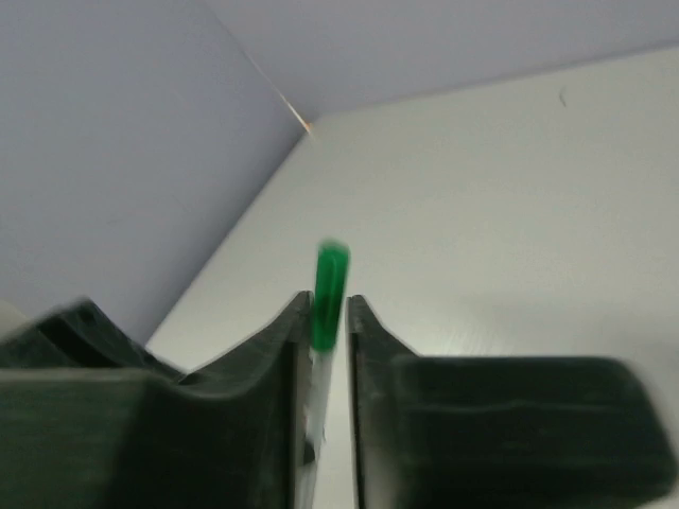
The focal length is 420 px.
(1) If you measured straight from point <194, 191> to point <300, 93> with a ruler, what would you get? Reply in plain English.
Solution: Best guess: 27.8 centimeters.
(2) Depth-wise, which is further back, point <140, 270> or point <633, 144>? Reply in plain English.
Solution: Probably point <140, 270>.
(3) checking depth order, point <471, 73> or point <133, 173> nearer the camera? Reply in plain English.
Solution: Point <471, 73>, it seems.
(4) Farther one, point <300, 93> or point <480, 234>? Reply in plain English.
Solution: Point <300, 93> is the more distant one.
